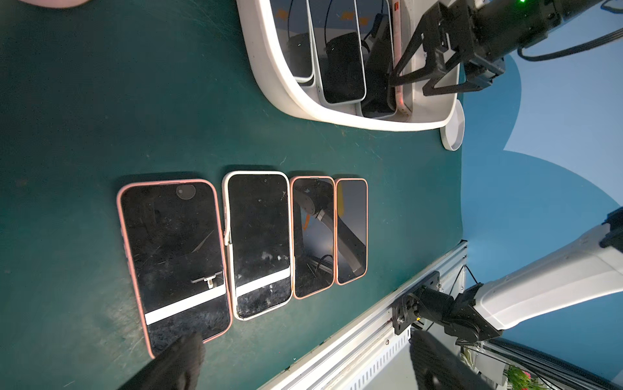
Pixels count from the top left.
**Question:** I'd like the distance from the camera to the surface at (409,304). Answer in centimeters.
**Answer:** The surface at (409,304) sits about 46.1 cm away.

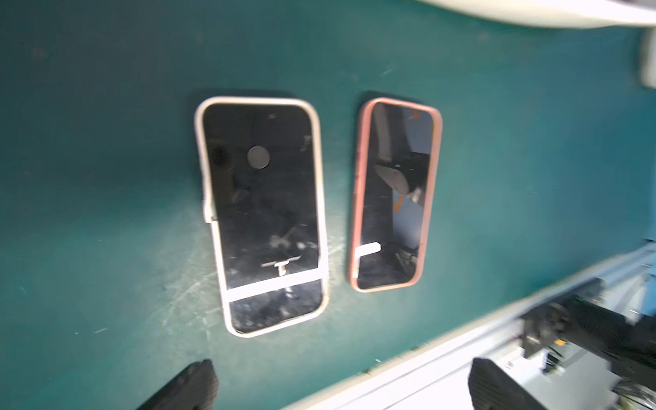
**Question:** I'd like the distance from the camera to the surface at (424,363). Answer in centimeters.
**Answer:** The surface at (424,363) sits about 29.6 cm away.

